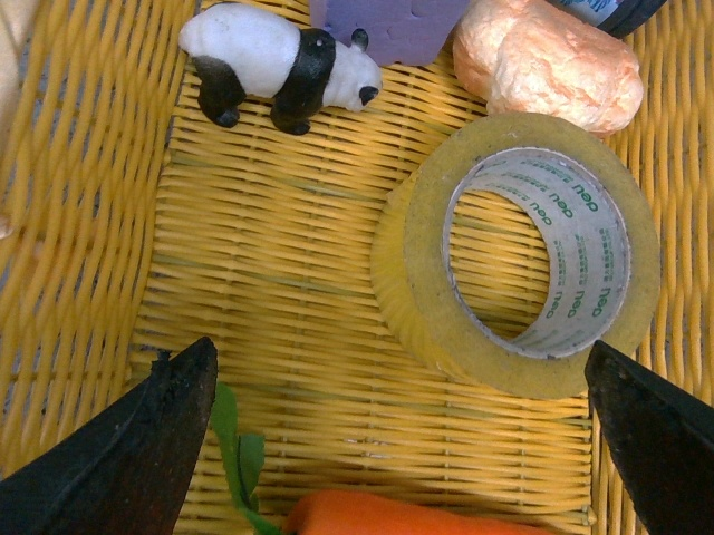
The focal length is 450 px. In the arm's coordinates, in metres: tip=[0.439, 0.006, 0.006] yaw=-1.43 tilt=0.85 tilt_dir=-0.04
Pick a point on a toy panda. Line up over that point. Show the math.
Toy panda: at (279, 67)
Where the gripper would land: (331, 382)
Offset right in the image ≈ -0.033 m
Offset up in the image ≈ 0.110 m
Image right, in the arm's axes = (cos(yaw), sin(yaw)) = (cos(-1.43), sin(-1.43)) = (0.140, -0.990)
Image up, in the arm's axes = (-sin(yaw), cos(yaw)) = (0.990, 0.140)
Move = offset right × image right + offset up × image up = -0.033 × (0.140, -0.990) + 0.110 × (0.990, 0.140) = (0.104, 0.048) m
Target = tip + move = (0.439, 0.006) + (0.104, 0.048) = (0.543, 0.054) m
Length of the move = √(0.104² + 0.048²) = 0.115 m
Already lined up (within 0.02 m)? 0.115 ≥ 0.02, so no
